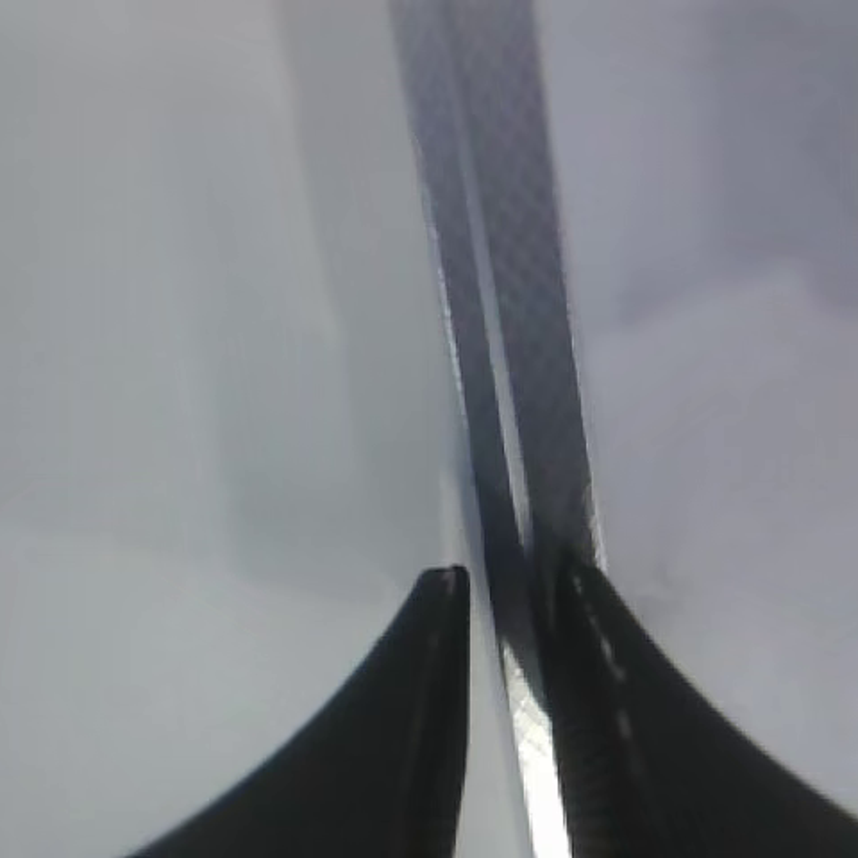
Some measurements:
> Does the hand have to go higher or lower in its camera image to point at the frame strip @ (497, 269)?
Up.
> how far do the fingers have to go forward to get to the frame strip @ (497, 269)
1.4 cm.
